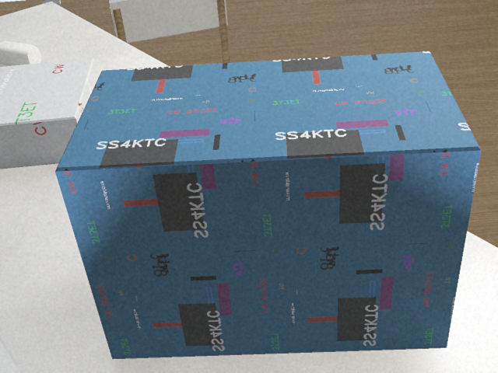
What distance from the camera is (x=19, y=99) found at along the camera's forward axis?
0.34 m

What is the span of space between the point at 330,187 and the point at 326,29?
403.1 centimetres

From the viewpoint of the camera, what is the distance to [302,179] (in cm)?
18.0

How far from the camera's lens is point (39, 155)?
0.33m

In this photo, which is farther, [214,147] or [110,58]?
[110,58]

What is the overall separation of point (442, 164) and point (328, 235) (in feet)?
0.13

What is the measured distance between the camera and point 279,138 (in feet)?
0.60

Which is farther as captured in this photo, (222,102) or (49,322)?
(49,322)

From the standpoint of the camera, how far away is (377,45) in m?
3.80

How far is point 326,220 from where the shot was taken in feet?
0.62

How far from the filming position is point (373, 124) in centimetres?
18.6

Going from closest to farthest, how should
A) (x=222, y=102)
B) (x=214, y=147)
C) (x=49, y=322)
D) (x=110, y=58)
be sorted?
(x=214, y=147), (x=222, y=102), (x=49, y=322), (x=110, y=58)

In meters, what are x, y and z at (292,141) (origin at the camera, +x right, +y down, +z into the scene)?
(0.012, -0.013, 0.182)

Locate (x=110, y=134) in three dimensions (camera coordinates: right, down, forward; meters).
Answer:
(-0.042, -0.016, 0.193)

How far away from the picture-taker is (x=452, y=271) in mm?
200

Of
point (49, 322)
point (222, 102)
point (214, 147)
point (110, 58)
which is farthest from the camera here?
point (110, 58)

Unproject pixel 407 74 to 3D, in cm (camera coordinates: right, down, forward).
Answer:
(5.3, -3.7, 21.0)

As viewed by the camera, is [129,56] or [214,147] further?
[129,56]

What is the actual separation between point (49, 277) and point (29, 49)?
0.738 feet

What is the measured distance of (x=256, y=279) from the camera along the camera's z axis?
0.667ft

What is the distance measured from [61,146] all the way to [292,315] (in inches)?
6.93

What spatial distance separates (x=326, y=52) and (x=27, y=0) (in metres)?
2.56

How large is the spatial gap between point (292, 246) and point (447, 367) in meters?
0.07
